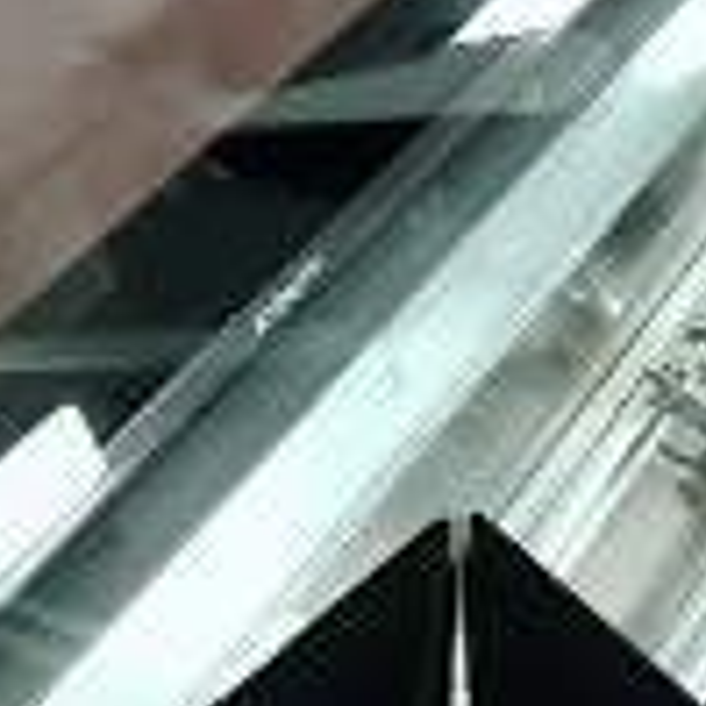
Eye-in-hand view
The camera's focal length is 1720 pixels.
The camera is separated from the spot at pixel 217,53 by 409 millimeters.
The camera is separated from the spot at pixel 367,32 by 453 millimeters.
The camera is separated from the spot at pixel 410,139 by 476 millimeters.
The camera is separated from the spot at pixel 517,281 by 504 millimeters.
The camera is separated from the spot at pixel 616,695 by 127 millimeters.
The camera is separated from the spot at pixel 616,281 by 555 millimeters.
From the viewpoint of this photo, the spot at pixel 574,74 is 522 millimeters away.
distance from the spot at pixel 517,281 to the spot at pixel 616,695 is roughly 381 millimeters
